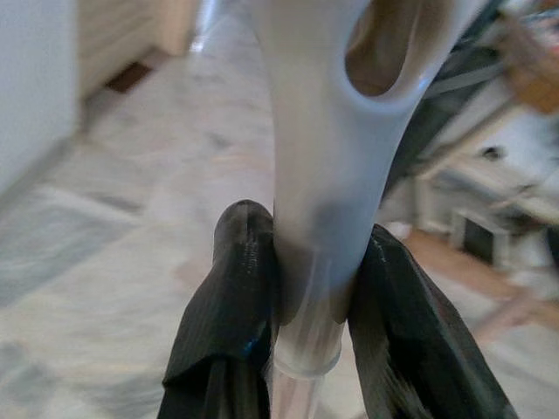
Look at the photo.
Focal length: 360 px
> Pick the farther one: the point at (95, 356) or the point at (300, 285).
point at (95, 356)
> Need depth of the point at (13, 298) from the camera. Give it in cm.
74.4
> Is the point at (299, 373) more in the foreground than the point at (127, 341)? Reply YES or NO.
YES
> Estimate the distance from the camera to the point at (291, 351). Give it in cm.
9.4
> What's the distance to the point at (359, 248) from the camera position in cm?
7.0
